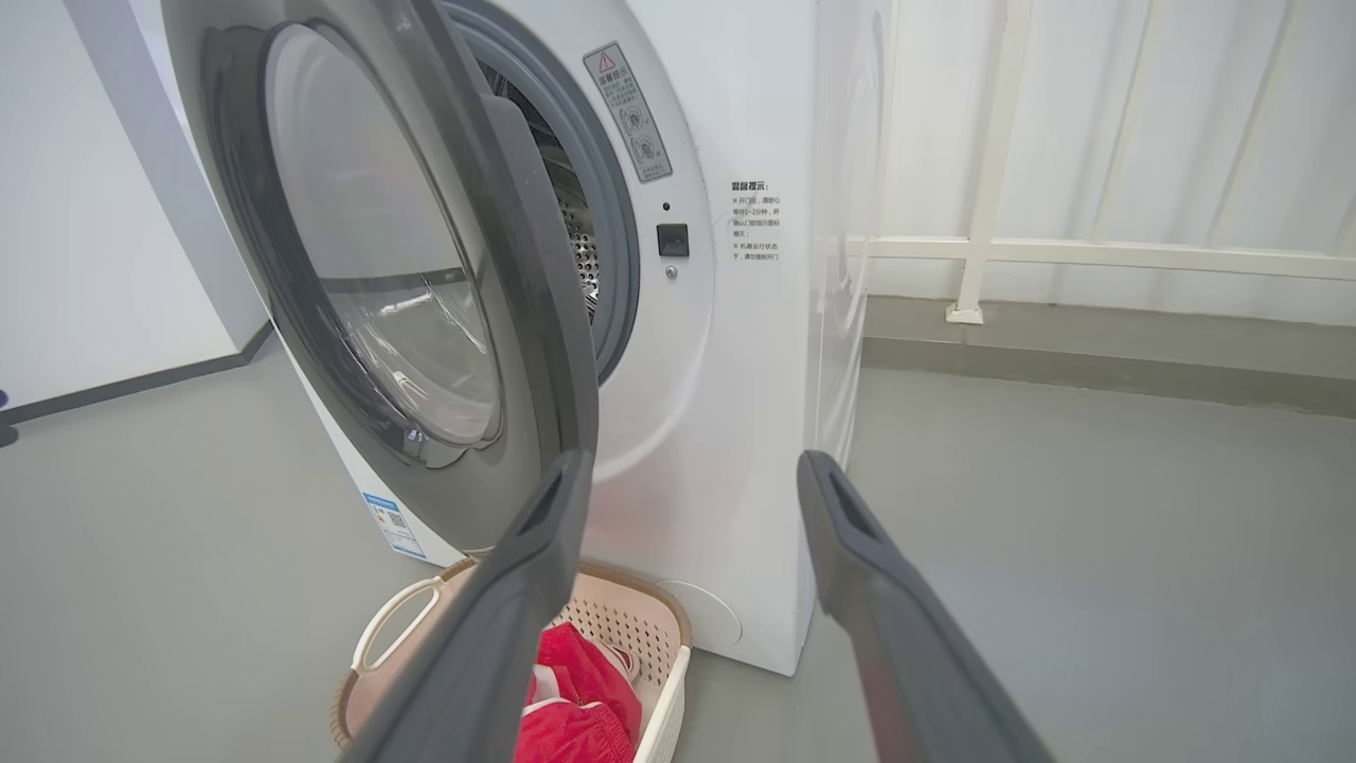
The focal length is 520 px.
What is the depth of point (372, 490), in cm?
64.9
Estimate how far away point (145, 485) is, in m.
0.951
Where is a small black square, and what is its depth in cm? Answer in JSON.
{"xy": [672, 240], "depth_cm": 34.3}
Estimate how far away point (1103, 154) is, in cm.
87.7
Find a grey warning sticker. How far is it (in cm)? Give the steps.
Position in the image: (628, 111)
Opposite edges: (599, 48), (660, 178)
Apparent span = sqrt((660 - 599)**2 + (178 - 48)**2) = 144 px
Actual span ~ 8.1 cm
Depth = focal length * actual span / apparent span = 520 * 8.1 / 144 = 29.2 cm
